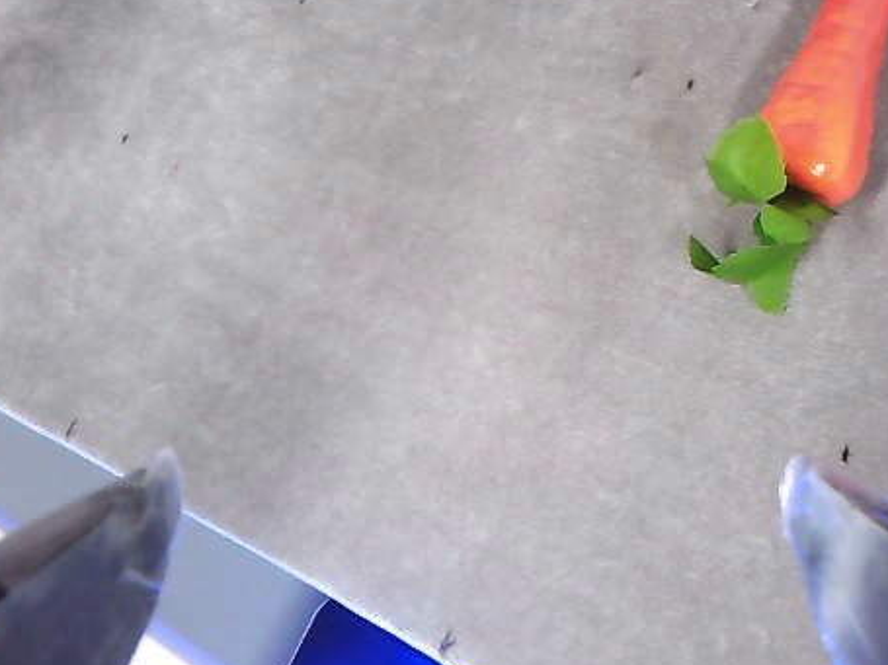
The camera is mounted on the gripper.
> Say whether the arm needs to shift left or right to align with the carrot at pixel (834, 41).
Looks like right.
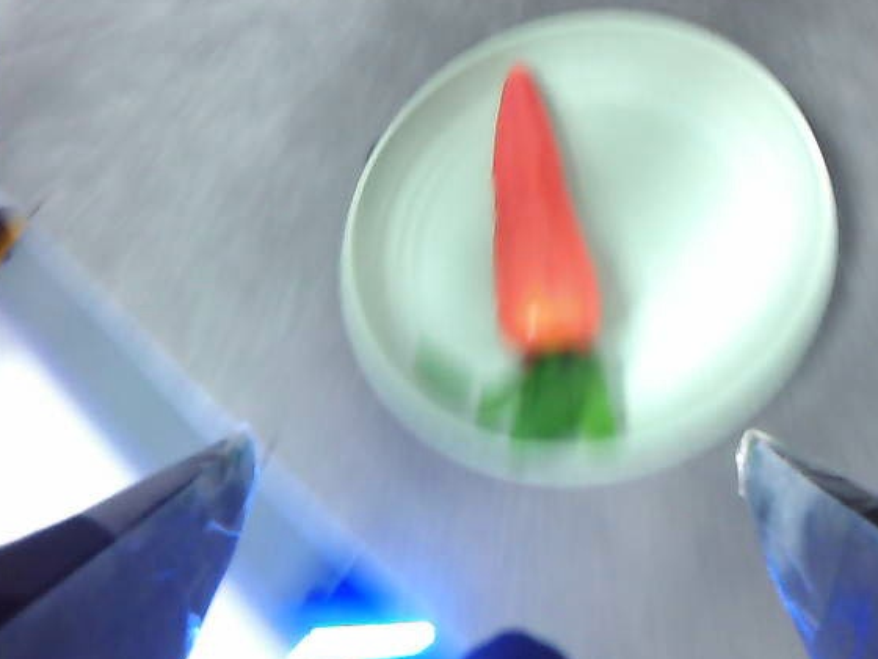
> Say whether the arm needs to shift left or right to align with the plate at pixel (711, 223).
Looks like right.
